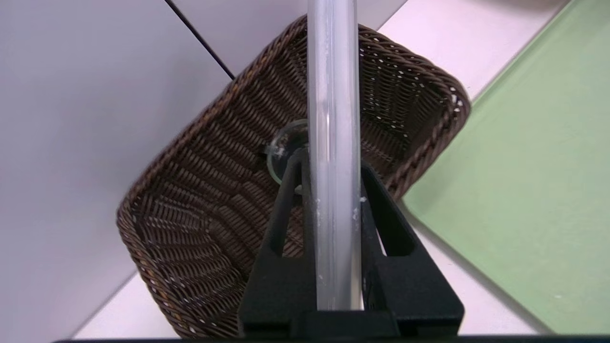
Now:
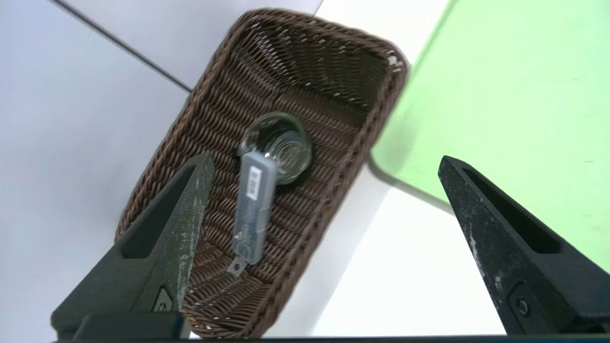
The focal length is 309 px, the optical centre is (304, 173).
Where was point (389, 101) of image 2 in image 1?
[442, 141]
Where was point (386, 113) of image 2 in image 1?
[437, 152]
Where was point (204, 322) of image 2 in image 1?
[189, 323]
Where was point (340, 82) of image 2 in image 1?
[386, 107]
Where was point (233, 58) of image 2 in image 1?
[284, 56]
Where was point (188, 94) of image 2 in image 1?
[230, 81]
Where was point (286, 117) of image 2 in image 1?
hidden
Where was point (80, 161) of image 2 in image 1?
[105, 122]
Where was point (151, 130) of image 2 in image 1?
[183, 109]
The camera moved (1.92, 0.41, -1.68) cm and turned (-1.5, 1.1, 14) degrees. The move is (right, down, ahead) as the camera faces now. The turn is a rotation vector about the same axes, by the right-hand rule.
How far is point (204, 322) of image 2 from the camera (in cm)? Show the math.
In image 1: (189, 323)
Lens distortion: small
With the camera's turn undone = (189, 323) rotated by (1.5, -1.1, -14) degrees = (222, 338)
Disparity in x = 222 - 204 = 18 px
Pixels from centre = 222 - 304 = -82 px
Depth = (focal length · move right - pixels from centre · move ahead) / disparity = (309 · 1.92 - (-82) · (-1.68)) / 18 = (593.28 - 137.76) / 18 = 455.52 / 18 = 25.3 cm
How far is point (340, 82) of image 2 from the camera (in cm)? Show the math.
In image 1: (386, 107)
Lens distortion: small
With the camera's turn undone = (386, 107) rotated by (1.5, -1.1, -14) degrees = (361, 82)
Disparity in x = 361 - 340 = 21 px
Pixels from centre = 361 - 304 = 57 px
Depth = (focal length · move right - pixels from centre · move ahead) / disparity = (309 · 1.92 - 57 · (-1.68)) / 21 = (593.28 - (-95.76)) / 21 = 689.04 / 21 = 32.8 cm
